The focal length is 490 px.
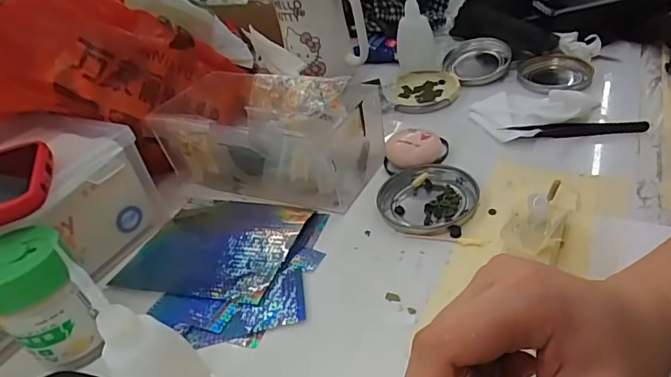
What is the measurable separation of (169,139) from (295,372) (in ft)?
0.788

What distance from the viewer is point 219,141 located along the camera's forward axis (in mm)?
420

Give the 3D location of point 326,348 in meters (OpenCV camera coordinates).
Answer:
(-0.005, 0.096, 0.301)

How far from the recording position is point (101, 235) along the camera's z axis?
15.59 inches

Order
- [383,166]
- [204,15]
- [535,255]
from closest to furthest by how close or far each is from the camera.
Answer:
[535,255], [383,166], [204,15]

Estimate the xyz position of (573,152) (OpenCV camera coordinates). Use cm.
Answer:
(21.0, -3.2, 40.9)

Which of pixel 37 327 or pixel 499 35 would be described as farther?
pixel 499 35

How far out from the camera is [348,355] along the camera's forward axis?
29.2 cm

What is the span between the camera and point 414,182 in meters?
0.409

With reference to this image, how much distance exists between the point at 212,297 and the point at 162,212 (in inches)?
4.73

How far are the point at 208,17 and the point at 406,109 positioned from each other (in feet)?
0.684

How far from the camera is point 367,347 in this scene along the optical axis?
0.294m

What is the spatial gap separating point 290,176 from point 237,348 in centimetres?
14.3

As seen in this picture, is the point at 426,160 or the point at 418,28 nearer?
the point at 426,160

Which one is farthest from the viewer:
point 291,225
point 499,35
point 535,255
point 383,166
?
point 499,35

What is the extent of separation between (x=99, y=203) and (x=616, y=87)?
0.475 meters

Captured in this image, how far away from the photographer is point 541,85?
492mm

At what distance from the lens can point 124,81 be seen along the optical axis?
426 mm

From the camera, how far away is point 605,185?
1.187 feet

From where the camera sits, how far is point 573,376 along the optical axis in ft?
0.540

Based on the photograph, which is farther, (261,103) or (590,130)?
(261,103)

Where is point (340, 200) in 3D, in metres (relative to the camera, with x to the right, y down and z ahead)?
(0.005, 0.010, 0.407)

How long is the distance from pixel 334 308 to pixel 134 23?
27.2 cm
